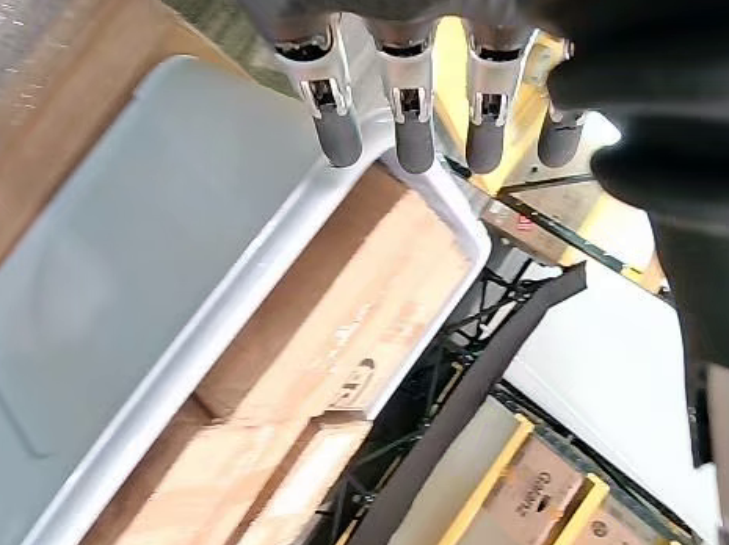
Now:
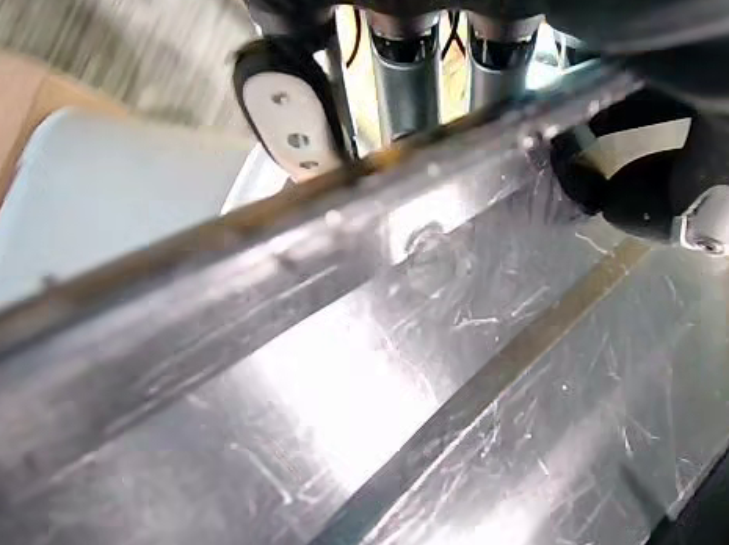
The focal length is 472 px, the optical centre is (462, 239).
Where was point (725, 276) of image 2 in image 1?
out of view
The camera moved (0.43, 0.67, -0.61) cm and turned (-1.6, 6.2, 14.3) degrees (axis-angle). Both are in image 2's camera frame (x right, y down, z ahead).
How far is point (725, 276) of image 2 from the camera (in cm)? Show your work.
In image 1: out of view, so can't triangulate
Depth ≈ 16.1 cm
